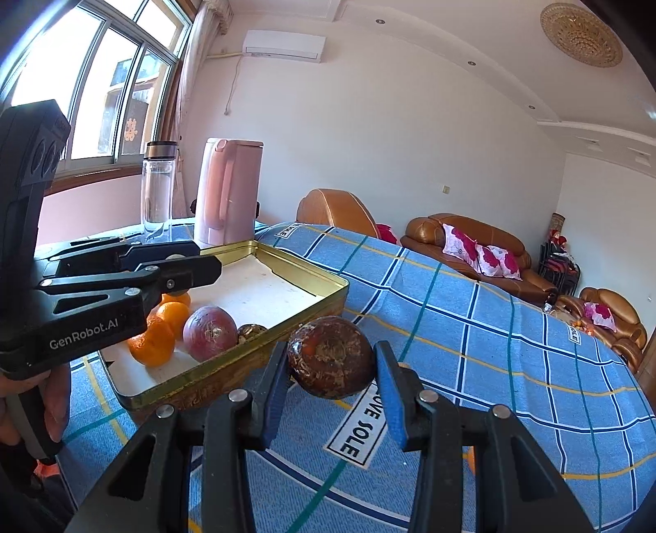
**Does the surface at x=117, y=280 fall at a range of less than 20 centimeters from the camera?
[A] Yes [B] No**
[A]

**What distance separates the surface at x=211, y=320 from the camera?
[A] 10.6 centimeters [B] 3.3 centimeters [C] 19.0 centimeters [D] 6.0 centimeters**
[C]

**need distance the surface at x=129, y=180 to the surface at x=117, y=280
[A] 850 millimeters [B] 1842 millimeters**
[B]

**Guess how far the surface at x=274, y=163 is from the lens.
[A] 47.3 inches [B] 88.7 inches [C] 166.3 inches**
[B]

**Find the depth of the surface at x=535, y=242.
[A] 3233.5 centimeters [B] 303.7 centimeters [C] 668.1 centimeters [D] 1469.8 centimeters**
[B]

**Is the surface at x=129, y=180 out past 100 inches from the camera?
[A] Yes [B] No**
[B]

